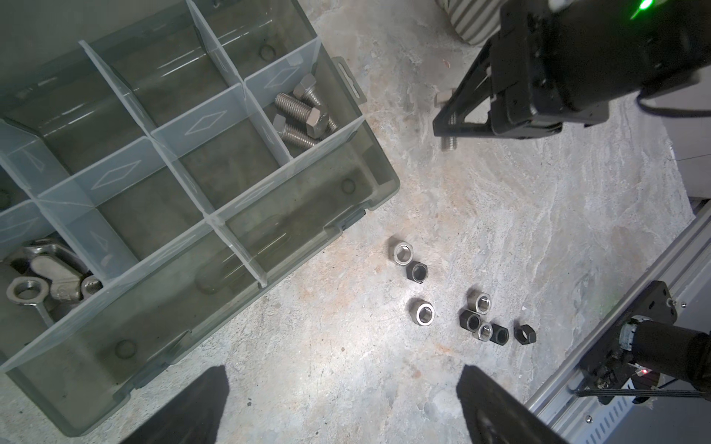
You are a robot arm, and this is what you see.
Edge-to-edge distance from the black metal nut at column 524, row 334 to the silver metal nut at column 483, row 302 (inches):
2.2
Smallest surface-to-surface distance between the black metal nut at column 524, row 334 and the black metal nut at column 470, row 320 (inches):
2.6
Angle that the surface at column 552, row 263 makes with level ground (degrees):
0
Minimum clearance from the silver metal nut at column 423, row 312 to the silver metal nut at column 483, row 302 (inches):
2.7
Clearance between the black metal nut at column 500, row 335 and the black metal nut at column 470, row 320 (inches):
1.0
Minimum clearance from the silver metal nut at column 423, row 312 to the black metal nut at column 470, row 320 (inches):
1.7
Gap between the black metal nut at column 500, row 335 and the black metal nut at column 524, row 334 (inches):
0.9
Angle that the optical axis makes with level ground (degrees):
71
